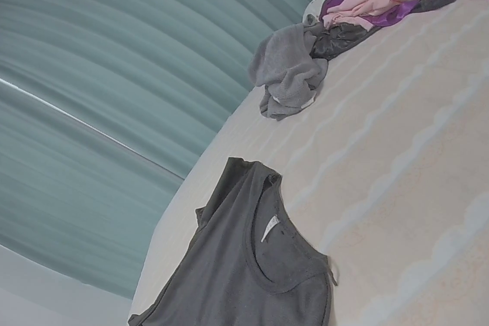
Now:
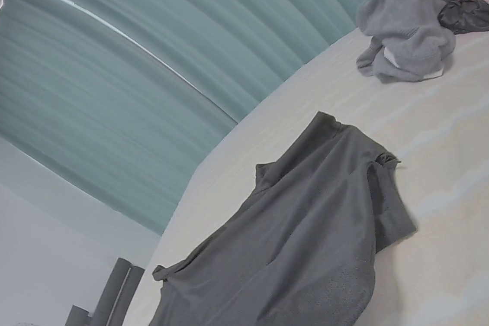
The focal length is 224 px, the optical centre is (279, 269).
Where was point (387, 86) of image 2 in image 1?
[280, 122]
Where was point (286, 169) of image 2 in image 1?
[215, 207]
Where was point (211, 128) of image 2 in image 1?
[161, 188]
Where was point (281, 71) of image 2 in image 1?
[213, 124]
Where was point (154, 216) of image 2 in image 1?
[123, 281]
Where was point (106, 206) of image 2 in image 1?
[75, 281]
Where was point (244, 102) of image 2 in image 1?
[186, 159]
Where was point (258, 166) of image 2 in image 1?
[197, 211]
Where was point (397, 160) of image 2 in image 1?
[281, 177]
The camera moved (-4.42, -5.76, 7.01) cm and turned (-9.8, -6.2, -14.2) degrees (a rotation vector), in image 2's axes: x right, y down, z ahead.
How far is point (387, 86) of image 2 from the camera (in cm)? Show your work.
In image 1: (280, 122)
Lens distortion: too large to triangulate
Depth: about 25.6 cm
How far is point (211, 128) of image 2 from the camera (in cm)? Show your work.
In image 1: (161, 188)
Lens distortion: too large to triangulate
Depth: about 143.8 cm
